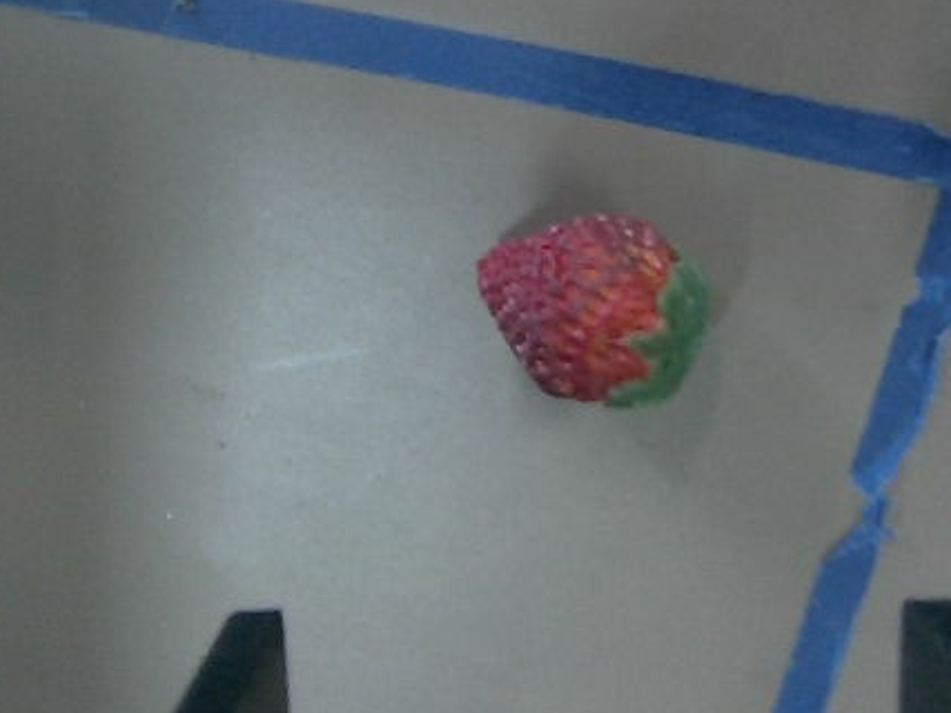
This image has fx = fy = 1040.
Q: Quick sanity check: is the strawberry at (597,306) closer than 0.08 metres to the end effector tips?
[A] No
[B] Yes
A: [B]
